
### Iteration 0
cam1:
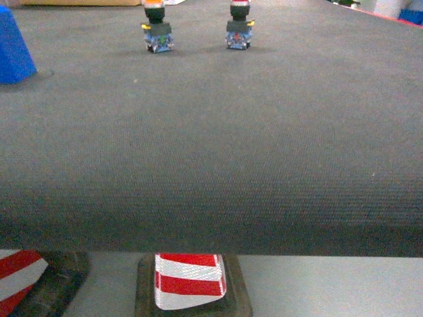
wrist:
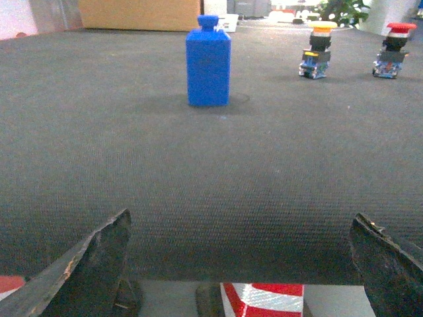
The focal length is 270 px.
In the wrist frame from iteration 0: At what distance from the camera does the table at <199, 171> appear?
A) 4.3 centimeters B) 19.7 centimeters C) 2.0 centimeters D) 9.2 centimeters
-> B) 19.7 centimeters

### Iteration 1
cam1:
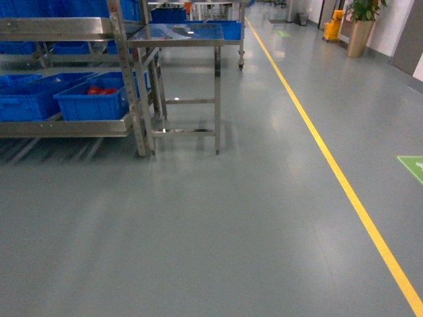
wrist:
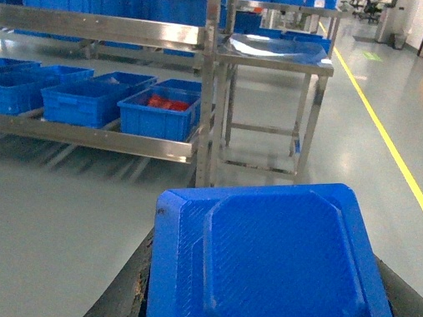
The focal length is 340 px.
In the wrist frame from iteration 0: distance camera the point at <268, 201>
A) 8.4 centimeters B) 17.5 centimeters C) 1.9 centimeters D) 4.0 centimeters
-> B) 17.5 centimeters
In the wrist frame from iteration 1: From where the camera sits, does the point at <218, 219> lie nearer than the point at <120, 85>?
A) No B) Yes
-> B) Yes
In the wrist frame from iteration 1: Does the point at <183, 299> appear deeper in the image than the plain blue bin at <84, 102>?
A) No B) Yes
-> A) No
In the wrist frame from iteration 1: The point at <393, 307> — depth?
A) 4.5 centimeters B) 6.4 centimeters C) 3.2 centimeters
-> B) 6.4 centimeters
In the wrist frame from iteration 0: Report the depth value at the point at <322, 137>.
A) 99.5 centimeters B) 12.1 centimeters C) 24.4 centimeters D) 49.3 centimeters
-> C) 24.4 centimeters
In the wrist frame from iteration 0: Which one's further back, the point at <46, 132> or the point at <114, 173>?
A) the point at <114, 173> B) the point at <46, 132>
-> B) the point at <46, 132>
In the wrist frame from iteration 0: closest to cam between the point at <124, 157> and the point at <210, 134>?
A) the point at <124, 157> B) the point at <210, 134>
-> A) the point at <124, 157>
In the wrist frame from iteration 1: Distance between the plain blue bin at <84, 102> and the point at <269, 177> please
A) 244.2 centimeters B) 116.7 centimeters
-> B) 116.7 centimeters
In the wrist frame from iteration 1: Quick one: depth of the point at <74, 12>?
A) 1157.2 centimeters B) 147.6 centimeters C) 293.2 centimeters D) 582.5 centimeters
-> B) 147.6 centimeters
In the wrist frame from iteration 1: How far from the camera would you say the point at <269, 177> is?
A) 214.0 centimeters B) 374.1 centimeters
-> A) 214.0 centimeters
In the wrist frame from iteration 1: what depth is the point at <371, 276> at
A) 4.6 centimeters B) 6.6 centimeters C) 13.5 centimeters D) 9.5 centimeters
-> B) 6.6 centimeters
